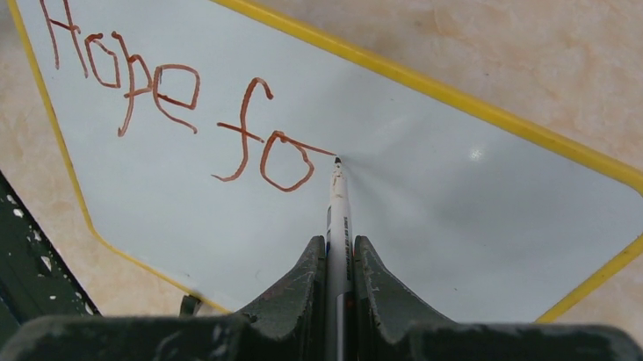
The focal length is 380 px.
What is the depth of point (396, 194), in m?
0.193
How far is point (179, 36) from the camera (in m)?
0.182
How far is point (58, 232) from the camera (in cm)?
38.9
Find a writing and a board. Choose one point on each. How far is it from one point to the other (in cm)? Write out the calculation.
Writing: at (181, 71), depth: about 19.4 cm
Board: at (209, 97), depth: about 19.8 cm
Offset in the image plane: about 1.8 cm
Depth offset = 19.8 - 19.4 = 0.4 cm
Distance = sqrt(offset in the image plane^2 + depth offset^2) = sqrt(1.8^2 + 0.4^2) = 1.8 cm
